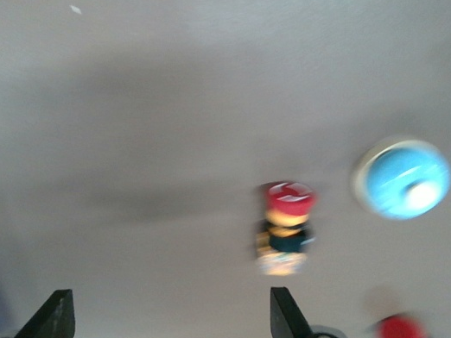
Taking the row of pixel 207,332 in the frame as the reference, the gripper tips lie above it.
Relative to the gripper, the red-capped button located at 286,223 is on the right.
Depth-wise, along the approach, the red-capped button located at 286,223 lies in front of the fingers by 10.9 cm.
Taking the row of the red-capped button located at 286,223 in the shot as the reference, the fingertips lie below it.
